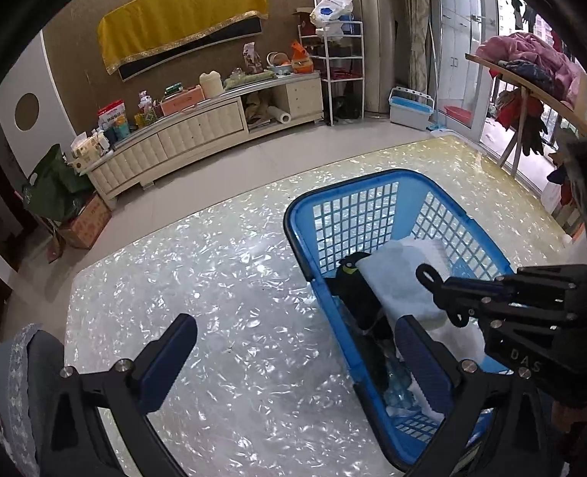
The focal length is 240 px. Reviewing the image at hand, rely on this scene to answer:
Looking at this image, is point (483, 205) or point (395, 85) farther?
point (395, 85)

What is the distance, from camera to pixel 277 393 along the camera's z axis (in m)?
0.225

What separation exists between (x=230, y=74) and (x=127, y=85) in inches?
29.52

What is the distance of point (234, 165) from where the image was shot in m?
1.352

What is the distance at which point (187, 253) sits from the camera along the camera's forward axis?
0.379 metres

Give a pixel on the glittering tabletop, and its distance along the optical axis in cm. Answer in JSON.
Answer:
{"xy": [214, 296], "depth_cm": 31.7}

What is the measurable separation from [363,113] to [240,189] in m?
1.233

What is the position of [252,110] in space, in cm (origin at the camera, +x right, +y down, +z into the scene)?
(-29.6, -92.5, 149.2)

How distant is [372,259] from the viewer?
21.7 cm

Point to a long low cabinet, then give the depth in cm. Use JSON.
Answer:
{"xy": [195, 132], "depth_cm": 126.8}

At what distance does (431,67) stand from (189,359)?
2312mm

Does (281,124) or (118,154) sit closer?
(118,154)

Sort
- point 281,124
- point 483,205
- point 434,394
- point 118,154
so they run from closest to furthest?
1. point 434,394
2. point 483,205
3. point 118,154
4. point 281,124

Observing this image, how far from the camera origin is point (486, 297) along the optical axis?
0.106 metres

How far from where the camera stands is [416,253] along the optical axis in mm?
210

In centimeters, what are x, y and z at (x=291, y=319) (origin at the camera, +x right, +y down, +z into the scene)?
(-0.2, 10.3, 28.4)

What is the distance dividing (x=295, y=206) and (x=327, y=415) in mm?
228

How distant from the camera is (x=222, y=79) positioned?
4.212ft

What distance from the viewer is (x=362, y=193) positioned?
0.244m
